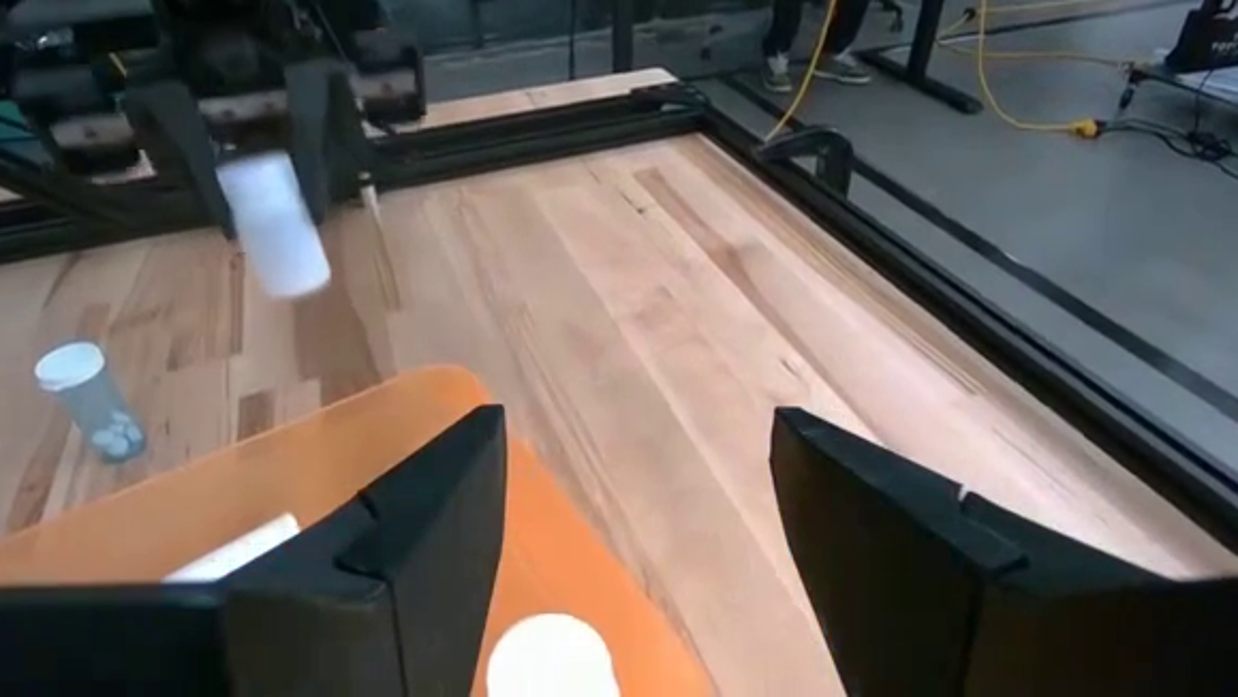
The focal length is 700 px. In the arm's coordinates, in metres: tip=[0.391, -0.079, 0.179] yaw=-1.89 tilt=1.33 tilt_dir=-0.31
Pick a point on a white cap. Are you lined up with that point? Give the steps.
White cap: at (279, 236)
Spot straight below the gripper: below the picture
Error right in the picture ≈ -0.151 m
Error up in the picture ≈ 0.195 m
Picture right, in the arm's axes = (cos(yaw), sin(yaw)) = (cos(-1.89), sin(-1.89)) = (-0.314, -0.949)
Picture up, in the arm's axes = (-sin(yaw), cos(yaw)) = (0.949, -0.314)
Move = error right · picture right + error up · picture up = -0.151 · (-0.314, -0.949) + 0.195 · (0.949, -0.314) = (0.232, 0.082) m
New position = tip + move = (0.391, -0.079) + (0.232, 0.082) = (0.623, 0.003) m
Distance to move = √(0.232² + 0.082²) = 0.246 m
Lined up (within 0.02 m)? 0.246 ≥ 0.02, so no
